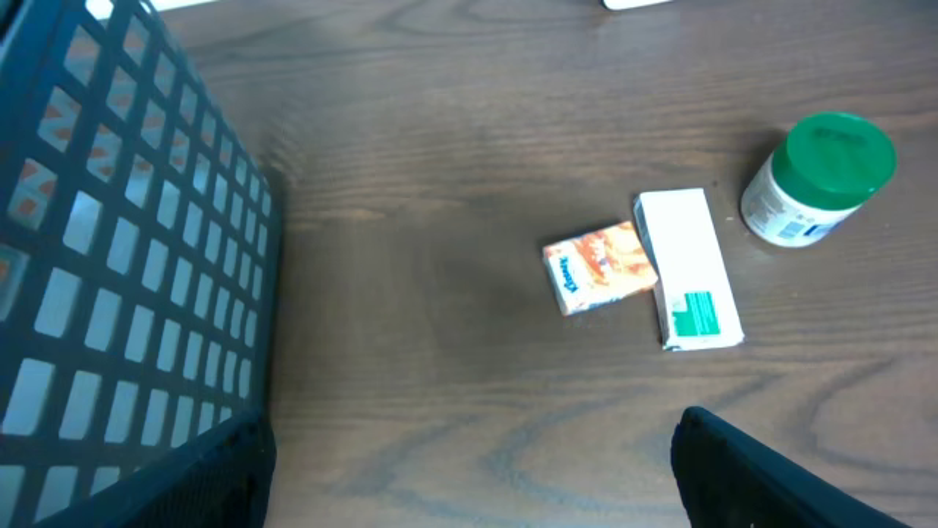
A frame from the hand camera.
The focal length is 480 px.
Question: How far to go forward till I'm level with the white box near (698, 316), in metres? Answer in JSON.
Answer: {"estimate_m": 0.220}

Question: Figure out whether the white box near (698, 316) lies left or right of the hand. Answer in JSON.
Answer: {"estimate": "right"}

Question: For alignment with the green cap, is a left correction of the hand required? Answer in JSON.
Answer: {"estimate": false}

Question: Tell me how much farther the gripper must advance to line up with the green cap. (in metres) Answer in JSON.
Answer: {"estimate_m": 0.240}

